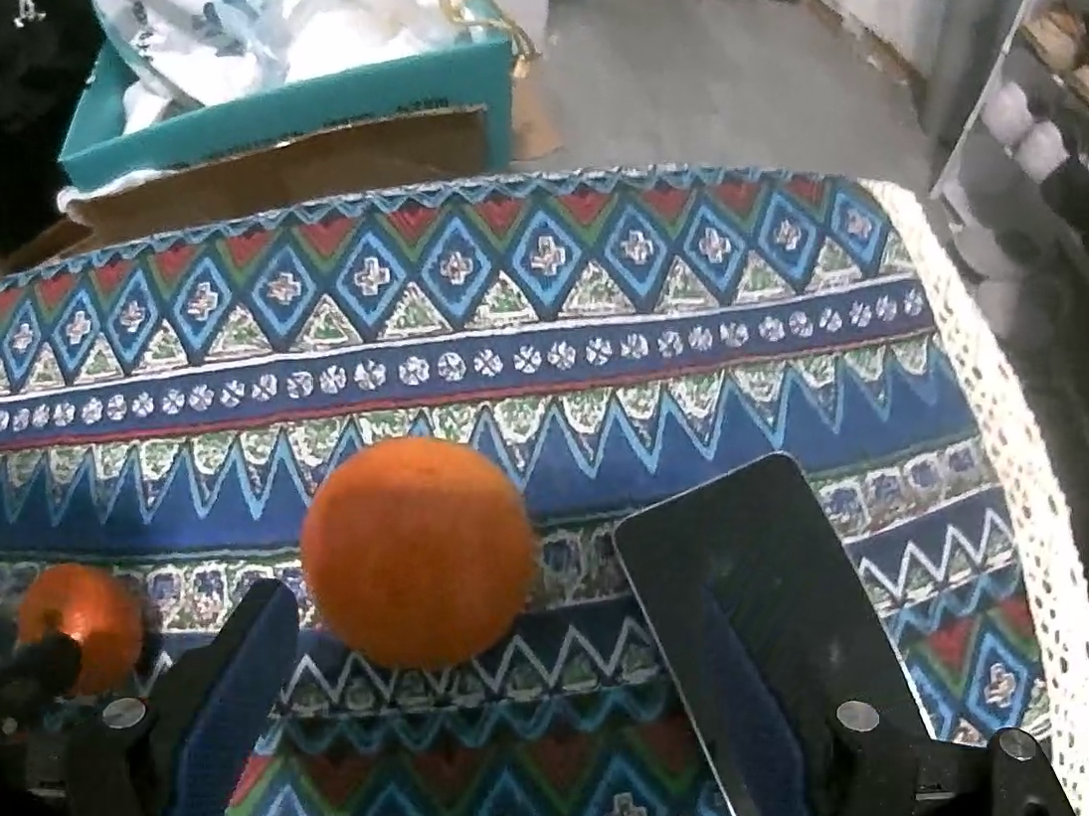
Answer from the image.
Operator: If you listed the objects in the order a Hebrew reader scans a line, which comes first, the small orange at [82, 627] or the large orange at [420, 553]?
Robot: The large orange
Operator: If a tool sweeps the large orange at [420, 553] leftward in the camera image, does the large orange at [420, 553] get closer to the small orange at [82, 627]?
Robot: Yes
